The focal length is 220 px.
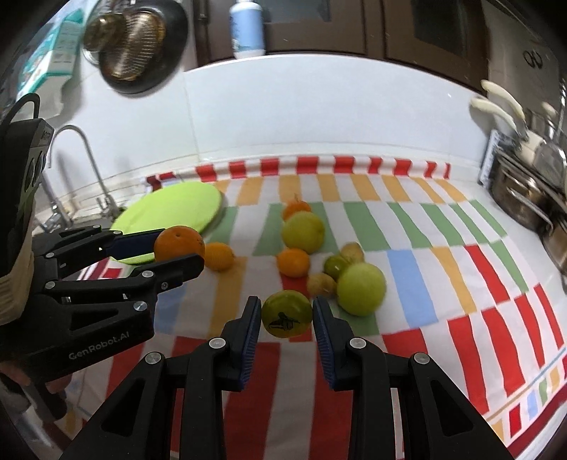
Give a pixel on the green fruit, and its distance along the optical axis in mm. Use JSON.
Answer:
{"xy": [286, 314], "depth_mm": 113}

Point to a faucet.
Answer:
(95, 162)

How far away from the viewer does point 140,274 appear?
0.319 ft

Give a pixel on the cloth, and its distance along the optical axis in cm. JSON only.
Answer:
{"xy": [443, 276], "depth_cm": 21.4}

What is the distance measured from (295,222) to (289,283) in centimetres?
6.7

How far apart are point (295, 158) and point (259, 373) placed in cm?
36.6

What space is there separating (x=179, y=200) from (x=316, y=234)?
27.7 cm

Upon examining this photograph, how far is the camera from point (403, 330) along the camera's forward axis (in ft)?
0.572

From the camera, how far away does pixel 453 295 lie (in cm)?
19.3

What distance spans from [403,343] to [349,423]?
3.45 inches

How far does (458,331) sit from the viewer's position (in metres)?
0.159

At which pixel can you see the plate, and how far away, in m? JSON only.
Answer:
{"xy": [170, 209], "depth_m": 0.352}

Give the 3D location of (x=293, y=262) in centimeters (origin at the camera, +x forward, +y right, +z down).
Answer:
(22.0, 0.7, 1.9)

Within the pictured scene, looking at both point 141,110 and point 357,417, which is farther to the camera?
point 141,110

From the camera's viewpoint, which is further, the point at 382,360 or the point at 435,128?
the point at 435,128

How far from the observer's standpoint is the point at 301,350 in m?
0.172

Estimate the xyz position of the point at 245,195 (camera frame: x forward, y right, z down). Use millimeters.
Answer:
(373, -73, -85)

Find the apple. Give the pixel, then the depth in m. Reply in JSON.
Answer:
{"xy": [360, 288], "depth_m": 0.176}

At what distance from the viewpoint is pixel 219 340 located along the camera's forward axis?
80mm

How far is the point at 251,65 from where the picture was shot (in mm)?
292

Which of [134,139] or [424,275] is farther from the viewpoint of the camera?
[134,139]

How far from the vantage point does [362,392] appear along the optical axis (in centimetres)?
5.3
